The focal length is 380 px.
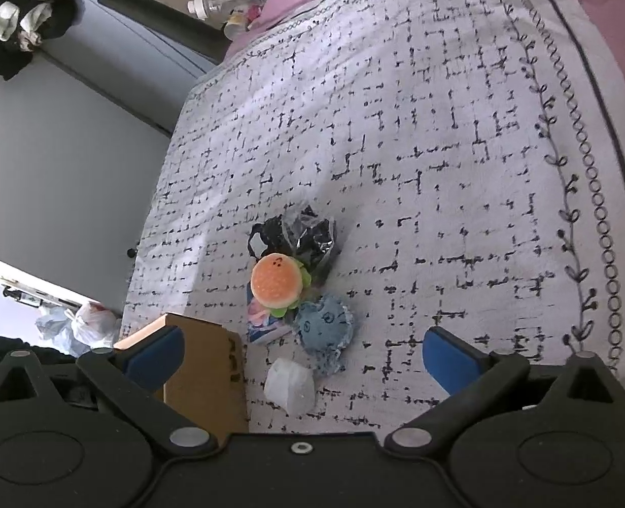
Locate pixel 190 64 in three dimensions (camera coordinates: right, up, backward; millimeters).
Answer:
(-491, 760, -1336)

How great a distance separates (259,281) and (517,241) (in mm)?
218

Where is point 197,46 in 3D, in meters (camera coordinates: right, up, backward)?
(-0.290, 0.520, -0.822)

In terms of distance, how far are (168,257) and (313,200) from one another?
0.304 meters

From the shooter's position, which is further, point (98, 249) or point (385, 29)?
point (98, 249)

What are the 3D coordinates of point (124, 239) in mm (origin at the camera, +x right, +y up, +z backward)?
(-831, 56, -1528)

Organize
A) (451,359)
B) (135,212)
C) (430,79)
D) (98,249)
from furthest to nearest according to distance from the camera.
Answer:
1. (135,212)
2. (98,249)
3. (430,79)
4. (451,359)

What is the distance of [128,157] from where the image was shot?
158.1 cm

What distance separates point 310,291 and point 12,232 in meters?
1.380

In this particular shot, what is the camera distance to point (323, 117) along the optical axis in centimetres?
42.9

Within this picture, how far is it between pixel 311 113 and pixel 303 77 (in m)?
0.092

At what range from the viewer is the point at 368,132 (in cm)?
37.5

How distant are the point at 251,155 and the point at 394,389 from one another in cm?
38.9

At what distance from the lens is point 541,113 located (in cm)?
25.9

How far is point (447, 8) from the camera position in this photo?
36.4 cm

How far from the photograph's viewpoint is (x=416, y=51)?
371 millimetres

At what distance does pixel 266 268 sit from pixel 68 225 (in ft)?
4.511

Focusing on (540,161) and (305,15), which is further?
(305,15)

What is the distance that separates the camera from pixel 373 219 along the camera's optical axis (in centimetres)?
33.7

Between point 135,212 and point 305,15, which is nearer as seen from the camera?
point 305,15

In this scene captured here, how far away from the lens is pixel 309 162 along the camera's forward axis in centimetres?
41.6

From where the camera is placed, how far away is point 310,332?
0.313 meters

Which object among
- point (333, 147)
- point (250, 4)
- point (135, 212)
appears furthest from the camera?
point (135, 212)
